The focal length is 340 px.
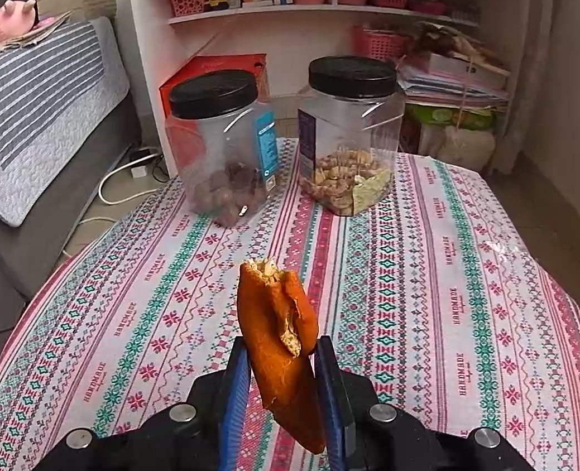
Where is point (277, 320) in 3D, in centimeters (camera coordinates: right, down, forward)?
(-0.4, 2.6, 10.4)

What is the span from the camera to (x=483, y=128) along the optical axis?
2.790 ft

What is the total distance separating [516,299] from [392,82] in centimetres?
25.8

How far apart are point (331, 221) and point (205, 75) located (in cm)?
22.5

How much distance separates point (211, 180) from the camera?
36.9 cm

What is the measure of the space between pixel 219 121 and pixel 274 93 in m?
0.985

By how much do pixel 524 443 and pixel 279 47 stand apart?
124.4 cm

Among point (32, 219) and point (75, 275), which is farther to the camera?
point (32, 219)

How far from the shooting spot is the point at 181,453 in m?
0.063

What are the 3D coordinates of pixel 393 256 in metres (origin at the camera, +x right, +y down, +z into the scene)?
(0.110, 0.022, 0.352)

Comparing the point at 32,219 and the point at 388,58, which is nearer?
the point at 32,219

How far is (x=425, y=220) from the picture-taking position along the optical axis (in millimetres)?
392

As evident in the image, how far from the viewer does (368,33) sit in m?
0.922

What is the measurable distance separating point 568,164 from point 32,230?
1.358 meters

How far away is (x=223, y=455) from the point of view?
65 millimetres

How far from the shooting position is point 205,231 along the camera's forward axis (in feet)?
1.324

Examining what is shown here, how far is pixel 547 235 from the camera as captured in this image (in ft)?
2.468

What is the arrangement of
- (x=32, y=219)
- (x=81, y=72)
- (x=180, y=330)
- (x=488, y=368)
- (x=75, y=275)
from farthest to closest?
(x=81, y=72) > (x=32, y=219) > (x=75, y=275) > (x=180, y=330) > (x=488, y=368)

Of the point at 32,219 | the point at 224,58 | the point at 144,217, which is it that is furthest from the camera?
the point at 224,58

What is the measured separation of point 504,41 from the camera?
0.750 m

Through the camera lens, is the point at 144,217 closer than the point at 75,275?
No

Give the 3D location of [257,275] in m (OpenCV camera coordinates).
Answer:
(-0.010, 0.012, 0.107)

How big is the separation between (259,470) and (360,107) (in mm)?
331
